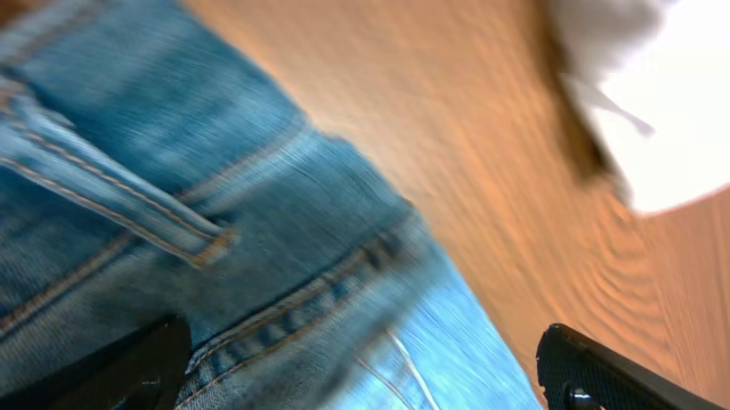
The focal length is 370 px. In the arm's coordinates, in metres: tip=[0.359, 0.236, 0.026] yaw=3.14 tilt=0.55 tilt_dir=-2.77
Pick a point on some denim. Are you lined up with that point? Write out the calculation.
Denim: pixel (191, 208)
Spot straight below the gripper: (311, 283)
Offset right in the picture ≈ -0.033 m
Offset up in the picture ≈ 0.031 m
Picture right, in the arm's axes = (cos(yaw), sin(yaw)) = (cos(3.14), sin(3.14)) = (-1.000, 0.002)
Picture up, in the arm's axes = (-sin(yaw), cos(yaw)) = (-0.002, -1.000)
Move = offset right × picture right + offset up × picture up = -0.033 × (-1.000, 0.002) + 0.031 × (-0.002, -1.000) = (0.033, -0.031) m
New position = tip + move = (0.359, 0.236) + (0.033, -0.031) = (0.392, 0.205) m
Length of the move = √(0.033² + (-0.031)²) = 0.045 m
Lined up (within 0.02 m)? 0.045 ≥ 0.02, so no
